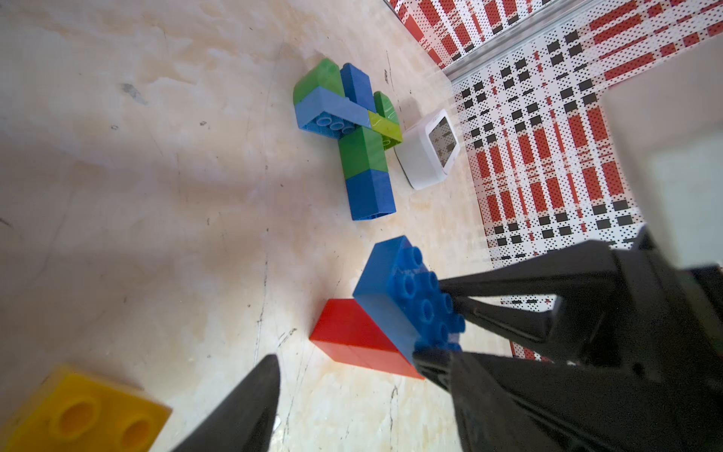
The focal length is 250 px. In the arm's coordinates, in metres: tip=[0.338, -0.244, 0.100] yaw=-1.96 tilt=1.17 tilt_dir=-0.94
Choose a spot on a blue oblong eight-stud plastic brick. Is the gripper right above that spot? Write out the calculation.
Blue oblong eight-stud plastic brick: pixel (397, 294)
Going straight down, the gripper lands at: (246, 361)
Offset right in the picture ≈ 0.011 m
Offset up in the picture ≈ 0.025 m
Picture right, in the arm's axes = (cos(yaw), sin(yaw)) = (cos(-1.96), sin(-1.96)) = (-0.379, -0.925)
Picture up, in the arm's axes = (-sin(yaw), cos(yaw)) = (0.925, -0.379)
Move = offset right × picture right + offset up × picture up = 0.011 × (-0.379, -0.925) + 0.025 × (0.925, -0.379) = (0.019, -0.020) m
New position = tip + move = (0.338, -0.244) + (0.019, -0.020) = (0.357, -0.264) m
Length of the move = √(0.019² + (-0.020)²) = 0.028 m
Lined up (within 0.02 m)? 0.028 ≥ 0.02, so no
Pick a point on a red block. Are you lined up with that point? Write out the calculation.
Red block: pixel (347, 335)
Going straight down, the gripper lands at: (246, 361)
Offset right in the picture ≈ 0.047 m
Offset up in the picture ≈ 0.014 m
Picture right, in the arm's axes = (cos(yaw), sin(yaw)) = (cos(-1.96), sin(-1.96)) = (-0.379, -0.925)
Picture up, in the arm's axes = (-sin(yaw), cos(yaw)) = (0.925, -0.379)
Move = offset right × picture right + offset up × picture up = 0.047 × (-0.379, -0.925) + 0.014 × (0.925, -0.379) = (-0.005, -0.049) m
New position = tip + move = (0.338, -0.244) + (-0.005, -0.049) = (0.333, -0.293) m
Length of the move = √((-0.005)² + (-0.049)²) = 0.049 m
Lined up (within 0.02 m)? 0.049 ≥ 0.02, so no
